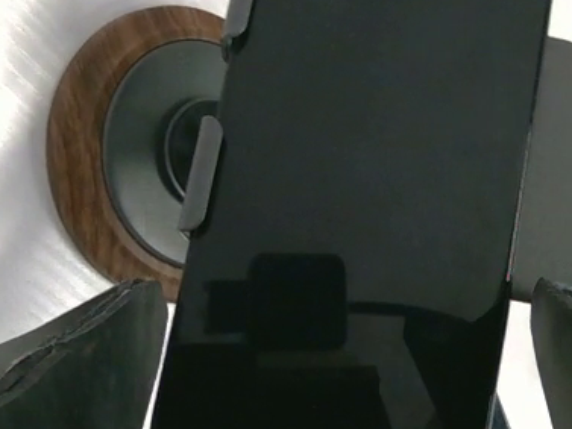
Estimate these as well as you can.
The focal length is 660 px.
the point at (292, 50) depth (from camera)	15.1 cm.
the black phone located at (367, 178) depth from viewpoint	14.6 cm.
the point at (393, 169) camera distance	14.6 cm.
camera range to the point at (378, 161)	14.7 cm.
